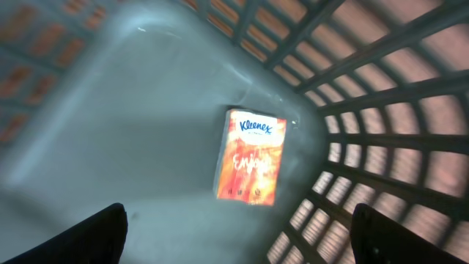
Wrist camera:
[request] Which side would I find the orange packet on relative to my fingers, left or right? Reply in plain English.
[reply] With respect to the fingers, the orange packet is located on the right.
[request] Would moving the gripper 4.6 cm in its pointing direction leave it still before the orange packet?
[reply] yep
